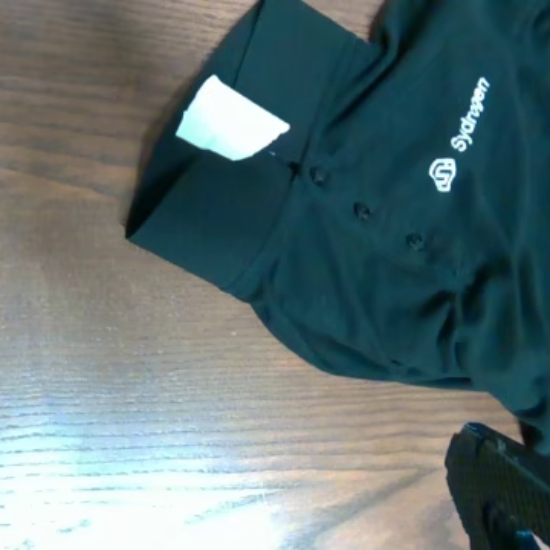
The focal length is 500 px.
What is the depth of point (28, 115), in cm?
28.5
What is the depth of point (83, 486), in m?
0.28
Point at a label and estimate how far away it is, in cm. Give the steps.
Position in the image: (232, 118)
Edges: (189, 102), (261, 149)
Apparent size = sqrt((261 - 189)^2 + (149 - 102)^2) = 86 px
Real size ≈ 5.3 cm
Depth = focal length * real size / apparent size = 500 * 5.3 / 86 = 30.8 cm
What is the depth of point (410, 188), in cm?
33.5
